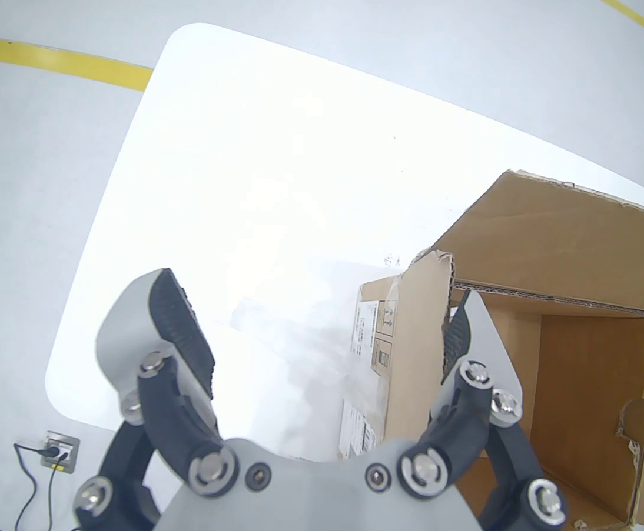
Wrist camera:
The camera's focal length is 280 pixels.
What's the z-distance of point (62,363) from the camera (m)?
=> It's roughly 0.338 meters from the lens.
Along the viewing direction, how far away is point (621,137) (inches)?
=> 20.7 inches, roughly.
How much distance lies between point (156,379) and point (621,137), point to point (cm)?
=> They're about 84.0 centimeters apart.
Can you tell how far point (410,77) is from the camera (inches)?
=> It's about 19.5 inches away.
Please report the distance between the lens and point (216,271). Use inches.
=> Close to 14.9 inches.
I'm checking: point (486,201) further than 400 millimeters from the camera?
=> No
